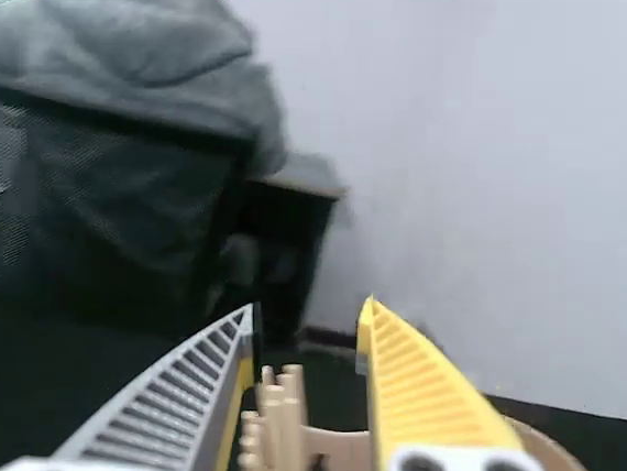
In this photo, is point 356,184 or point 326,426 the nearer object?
point 326,426

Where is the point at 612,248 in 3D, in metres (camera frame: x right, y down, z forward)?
(0.509, 0.021, 0.883)

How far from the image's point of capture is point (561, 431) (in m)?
0.569

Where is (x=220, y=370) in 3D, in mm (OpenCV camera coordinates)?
(-19, 27, 102)

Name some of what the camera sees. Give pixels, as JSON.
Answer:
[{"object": "blurred chopsticks", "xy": [279, 420]}]

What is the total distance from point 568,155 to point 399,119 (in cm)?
69.9

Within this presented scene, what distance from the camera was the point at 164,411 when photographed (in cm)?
8.9

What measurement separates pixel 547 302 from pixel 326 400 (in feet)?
2.204

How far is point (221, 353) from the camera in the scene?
107 millimetres

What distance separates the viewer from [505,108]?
1213mm

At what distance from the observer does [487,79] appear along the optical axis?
4.234ft

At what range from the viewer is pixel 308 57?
1.635 m

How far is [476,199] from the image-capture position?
1266 mm

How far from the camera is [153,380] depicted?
9.5 centimetres

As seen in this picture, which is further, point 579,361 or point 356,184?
point 356,184

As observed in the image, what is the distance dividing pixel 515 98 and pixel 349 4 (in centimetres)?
67.2

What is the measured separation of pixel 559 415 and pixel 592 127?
1.955 feet

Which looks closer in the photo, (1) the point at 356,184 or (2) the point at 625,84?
(2) the point at 625,84
